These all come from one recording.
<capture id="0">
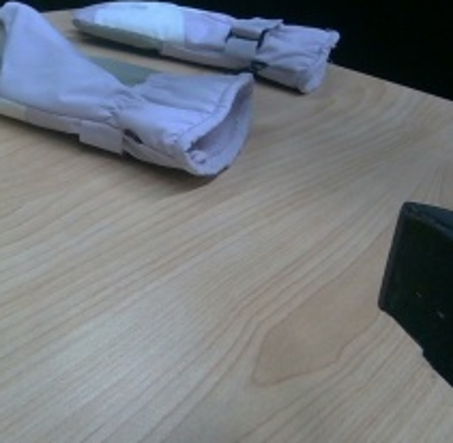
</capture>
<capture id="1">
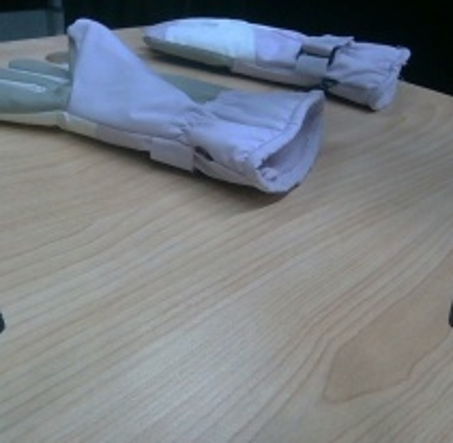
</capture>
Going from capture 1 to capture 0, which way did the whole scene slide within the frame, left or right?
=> left
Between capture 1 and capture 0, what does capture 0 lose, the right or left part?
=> left
